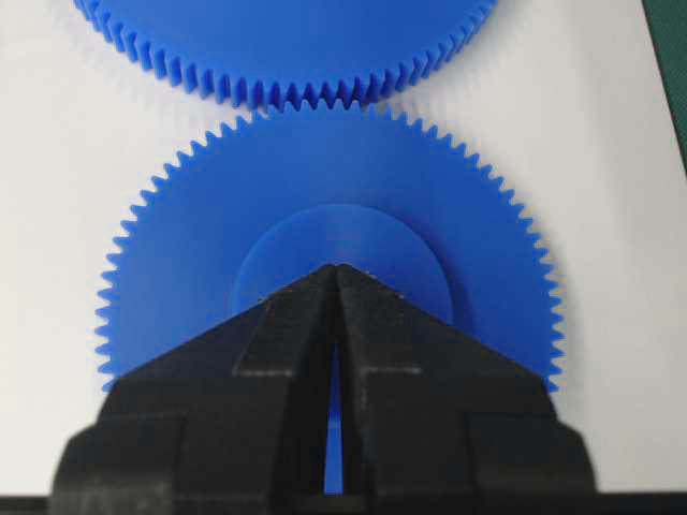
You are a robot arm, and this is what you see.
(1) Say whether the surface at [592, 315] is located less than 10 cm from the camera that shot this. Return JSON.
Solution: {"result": false}
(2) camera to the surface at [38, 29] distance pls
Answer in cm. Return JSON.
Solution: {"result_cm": 22.2}
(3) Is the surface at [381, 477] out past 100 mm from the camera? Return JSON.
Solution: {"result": false}
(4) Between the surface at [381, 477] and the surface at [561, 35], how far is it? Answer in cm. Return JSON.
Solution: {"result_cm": 21.6}
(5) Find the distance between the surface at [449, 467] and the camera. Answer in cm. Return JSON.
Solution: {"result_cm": 7.0}
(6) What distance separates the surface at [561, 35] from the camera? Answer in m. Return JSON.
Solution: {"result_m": 0.244}
